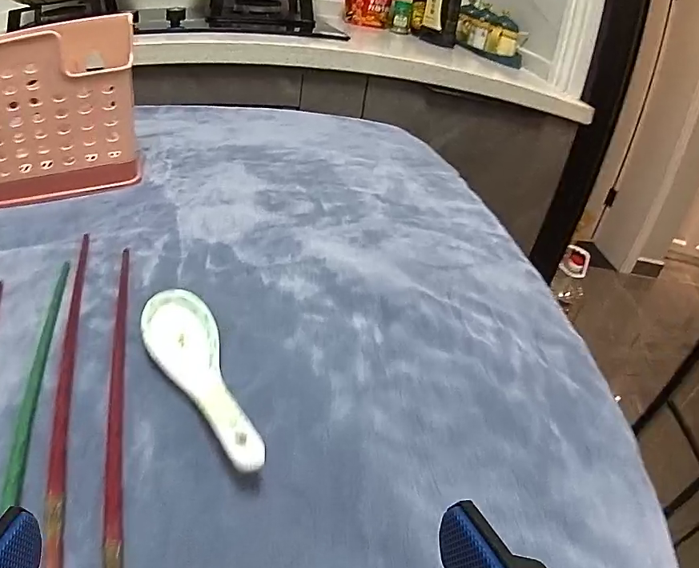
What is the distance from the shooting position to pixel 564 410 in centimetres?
25.7

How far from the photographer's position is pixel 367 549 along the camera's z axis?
0.577 feet

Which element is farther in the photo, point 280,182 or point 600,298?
point 600,298

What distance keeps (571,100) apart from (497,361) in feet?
3.082

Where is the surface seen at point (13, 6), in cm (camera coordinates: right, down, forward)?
(-85.7, -84.9, 100.0)

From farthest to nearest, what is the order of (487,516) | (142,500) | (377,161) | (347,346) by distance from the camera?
(377,161) > (347,346) > (487,516) > (142,500)

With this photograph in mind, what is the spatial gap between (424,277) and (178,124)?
1.123 feet

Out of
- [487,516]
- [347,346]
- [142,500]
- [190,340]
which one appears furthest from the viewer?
[347,346]

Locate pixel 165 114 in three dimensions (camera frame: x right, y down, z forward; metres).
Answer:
(-0.207, -0.211, 0.541)

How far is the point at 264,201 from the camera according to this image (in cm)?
37.2

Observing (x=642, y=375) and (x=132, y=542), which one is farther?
(x=642, y=375)

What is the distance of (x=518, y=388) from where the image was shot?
263 mm

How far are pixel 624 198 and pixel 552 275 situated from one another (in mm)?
1272

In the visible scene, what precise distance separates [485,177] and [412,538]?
0.977 meters

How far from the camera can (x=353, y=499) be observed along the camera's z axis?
0.631ft

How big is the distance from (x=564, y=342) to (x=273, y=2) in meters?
0.988

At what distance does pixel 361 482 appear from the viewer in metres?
0.200

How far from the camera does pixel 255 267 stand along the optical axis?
0.304 meters

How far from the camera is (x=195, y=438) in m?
0.203

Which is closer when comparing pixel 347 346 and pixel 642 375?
pixel 347 346

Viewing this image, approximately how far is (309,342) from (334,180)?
0.198 metres

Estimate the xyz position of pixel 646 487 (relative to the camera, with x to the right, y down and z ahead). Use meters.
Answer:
(0.176, 0.102, 0.229)

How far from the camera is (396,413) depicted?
233 mm
